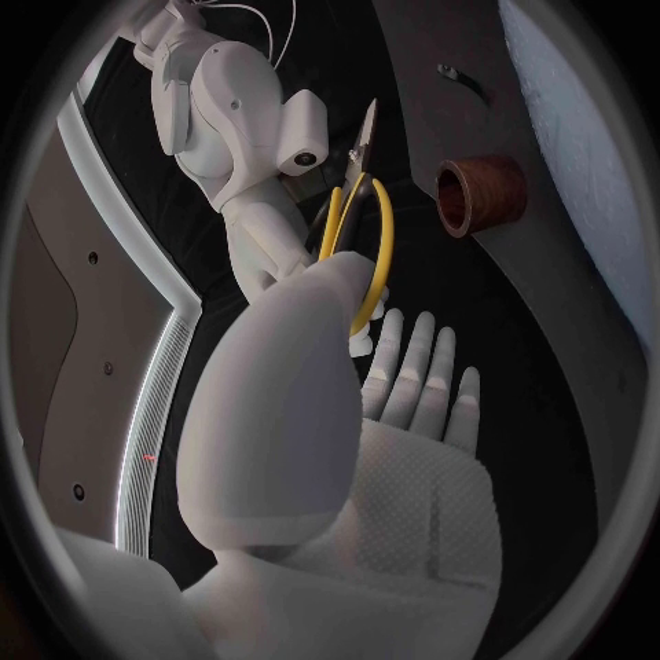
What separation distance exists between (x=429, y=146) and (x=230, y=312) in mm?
1249

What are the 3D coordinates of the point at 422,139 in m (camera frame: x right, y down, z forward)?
(0.226, -0.380, 0.337)

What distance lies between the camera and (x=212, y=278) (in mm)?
1273

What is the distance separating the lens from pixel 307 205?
1013 millimetres

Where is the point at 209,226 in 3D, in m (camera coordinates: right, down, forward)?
(-0.799, -0.552, 1.002)

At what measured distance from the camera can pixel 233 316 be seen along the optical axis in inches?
43.00

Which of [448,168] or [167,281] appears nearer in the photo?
[448,168]

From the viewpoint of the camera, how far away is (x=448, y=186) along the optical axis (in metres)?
0.201

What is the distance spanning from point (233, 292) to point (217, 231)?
14.56 inches

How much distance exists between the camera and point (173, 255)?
1.104 metres

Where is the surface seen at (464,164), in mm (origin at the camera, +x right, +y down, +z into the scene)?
(153, -154, 150)

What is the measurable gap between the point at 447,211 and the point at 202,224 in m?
1.346

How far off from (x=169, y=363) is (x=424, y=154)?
161.0 cm

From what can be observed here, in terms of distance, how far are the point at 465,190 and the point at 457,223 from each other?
0.204ft

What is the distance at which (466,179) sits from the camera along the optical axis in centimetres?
14.7

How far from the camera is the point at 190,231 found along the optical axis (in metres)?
1.002

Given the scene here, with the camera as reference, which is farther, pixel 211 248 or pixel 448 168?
pixel 211 248

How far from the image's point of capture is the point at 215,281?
1.294m

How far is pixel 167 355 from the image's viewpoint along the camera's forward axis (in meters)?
1.003

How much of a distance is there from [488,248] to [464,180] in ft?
0.557

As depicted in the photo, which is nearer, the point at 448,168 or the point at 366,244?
the point at 448,168
